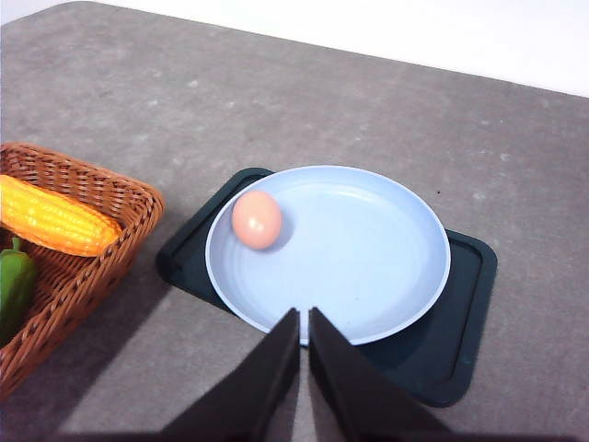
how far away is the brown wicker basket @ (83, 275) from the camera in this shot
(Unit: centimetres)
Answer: 27.9
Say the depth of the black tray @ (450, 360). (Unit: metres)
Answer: 0.299
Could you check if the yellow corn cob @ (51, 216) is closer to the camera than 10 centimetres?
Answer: No
